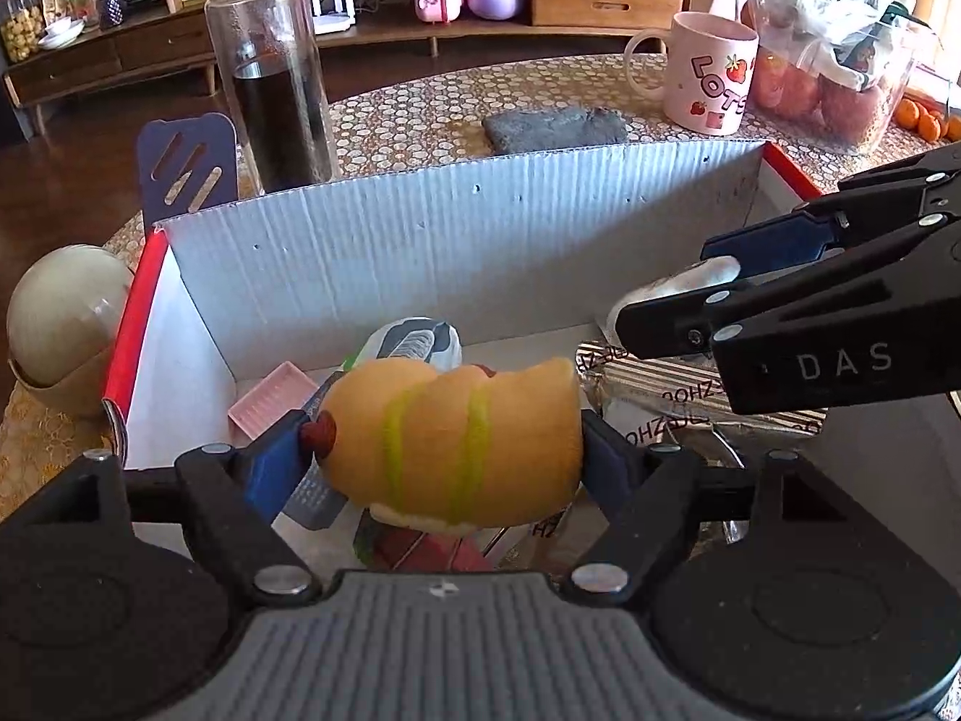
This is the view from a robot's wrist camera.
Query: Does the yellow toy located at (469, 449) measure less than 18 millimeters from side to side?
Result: No
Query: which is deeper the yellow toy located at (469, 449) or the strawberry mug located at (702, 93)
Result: The strawberry mug
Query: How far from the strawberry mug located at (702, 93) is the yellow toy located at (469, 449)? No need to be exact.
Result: 403 millimeters
